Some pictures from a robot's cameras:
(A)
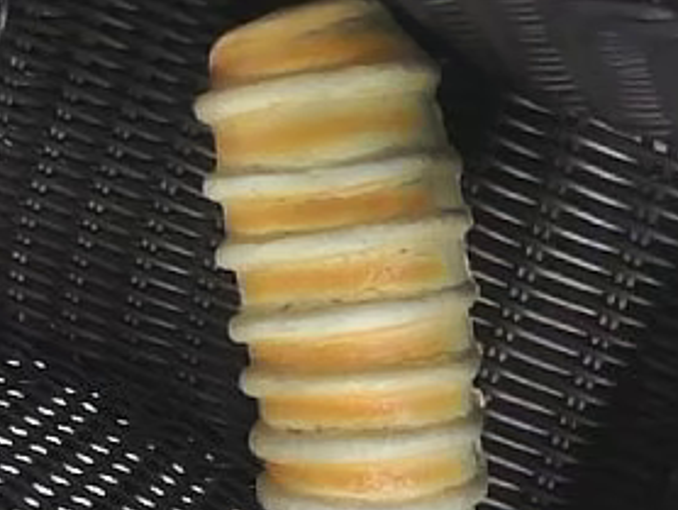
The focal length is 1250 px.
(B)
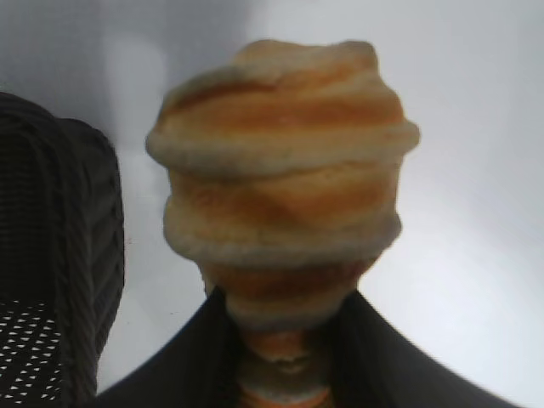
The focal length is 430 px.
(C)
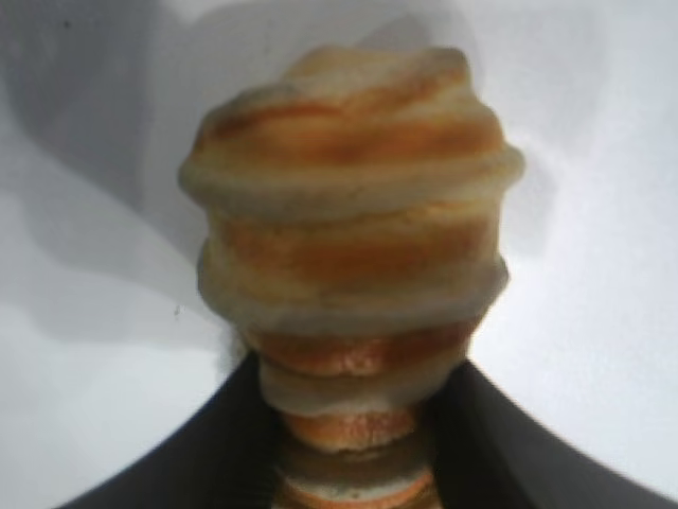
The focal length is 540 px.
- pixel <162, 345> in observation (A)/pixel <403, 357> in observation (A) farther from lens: pixel <162, 345> in observation (A)
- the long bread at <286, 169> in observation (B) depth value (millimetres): 80
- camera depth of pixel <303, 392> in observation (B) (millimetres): 93
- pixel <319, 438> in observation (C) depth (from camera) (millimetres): 91
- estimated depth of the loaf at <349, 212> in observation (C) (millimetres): 80
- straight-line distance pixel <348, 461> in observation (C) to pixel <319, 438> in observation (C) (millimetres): 6
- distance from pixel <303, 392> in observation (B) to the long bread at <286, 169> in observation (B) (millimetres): 48
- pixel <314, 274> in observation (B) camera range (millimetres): 85
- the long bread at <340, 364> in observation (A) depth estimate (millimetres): 287
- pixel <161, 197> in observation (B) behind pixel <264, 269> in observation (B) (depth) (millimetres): 227
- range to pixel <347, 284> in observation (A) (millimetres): 284
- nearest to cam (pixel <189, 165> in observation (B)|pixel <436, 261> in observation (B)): pixel <189, 165> in observation (B)
